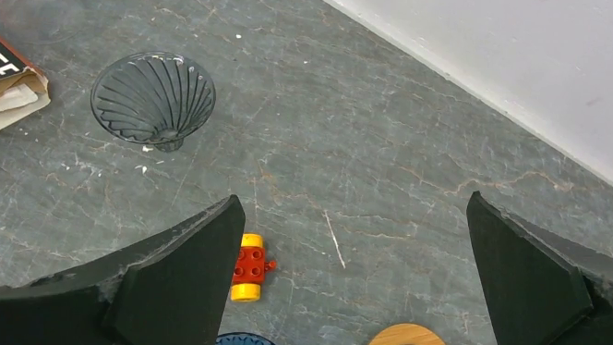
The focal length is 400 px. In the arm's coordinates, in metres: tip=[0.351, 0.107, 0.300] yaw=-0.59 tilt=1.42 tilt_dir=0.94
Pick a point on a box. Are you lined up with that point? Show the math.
Box: at (8, 83)
Going straight down, the gripper lands at: (283, 321)
Error right in the picture: about -0.289 m
Error up in the picture: about 0.198 m
Picture right, in the arm's axes = (cos(yaw), sin(yaw)) = (cos(-0.59), sin(-0.59)) = (0.831, -0.556)
Picture up, in the arm's axes = (-sin(yaw), cos(yaw)) = (0.556, 0.831)
Move = error right * picture right + error up * picture up = -0.289 * (0.831, -0.556) + 0.198 * (0.556, 0.831) = (-0.130, 0.325) m
New position = tip + move = (0.351, 0.107) + (-0.130, 0.325) = (0.221, 0.432) m
Length of the move = sqrt((-0.130)^2 + 0.325^2) = 0.350 m
Lined up (within 0.02 m)? 0.350 >= 0.02, so no
